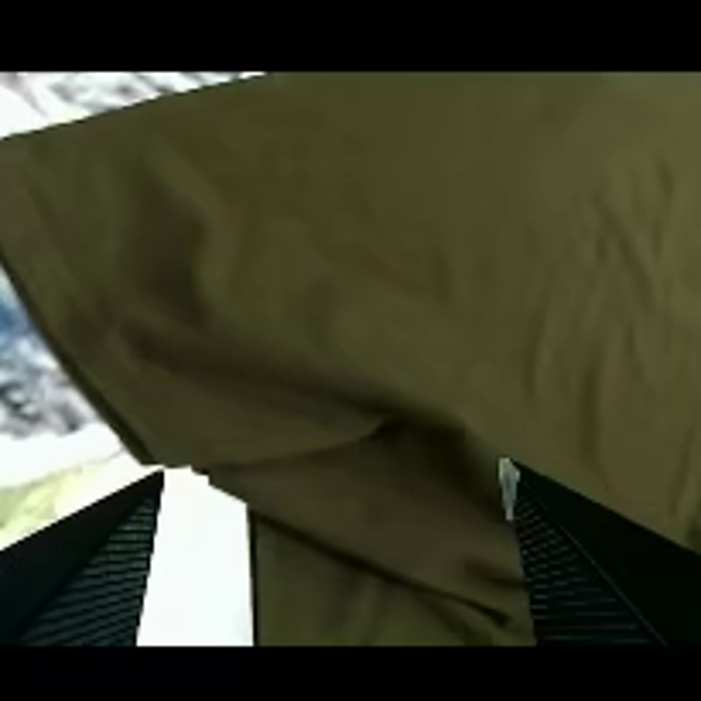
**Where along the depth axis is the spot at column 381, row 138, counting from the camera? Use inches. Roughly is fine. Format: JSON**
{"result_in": 14}

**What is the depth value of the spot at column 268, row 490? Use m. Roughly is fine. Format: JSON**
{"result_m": 0.33}

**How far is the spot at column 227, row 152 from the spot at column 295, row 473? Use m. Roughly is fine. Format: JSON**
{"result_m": 0.13}

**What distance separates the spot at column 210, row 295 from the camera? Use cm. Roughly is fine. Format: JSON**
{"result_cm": 31}

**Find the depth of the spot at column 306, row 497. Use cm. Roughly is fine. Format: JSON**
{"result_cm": 34}

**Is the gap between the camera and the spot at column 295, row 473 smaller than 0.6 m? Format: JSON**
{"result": true}

